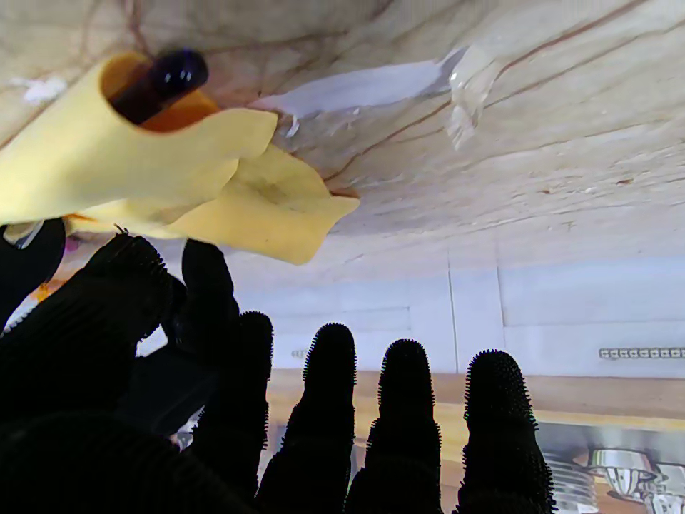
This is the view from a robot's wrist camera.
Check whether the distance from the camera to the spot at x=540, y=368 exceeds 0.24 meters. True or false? True
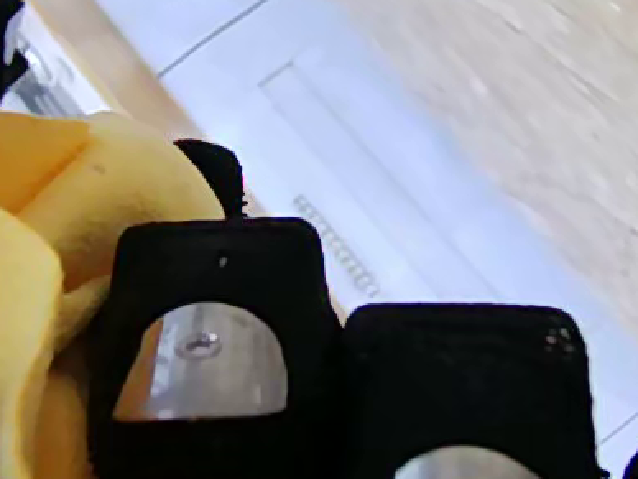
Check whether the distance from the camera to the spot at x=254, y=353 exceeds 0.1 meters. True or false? False
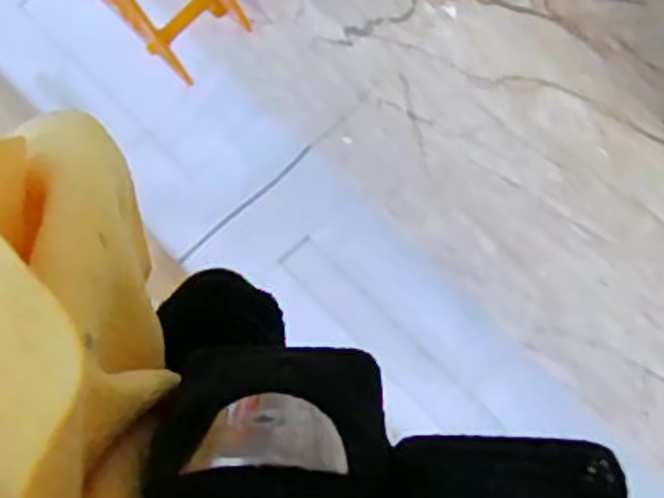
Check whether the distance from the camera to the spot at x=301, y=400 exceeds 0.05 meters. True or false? True
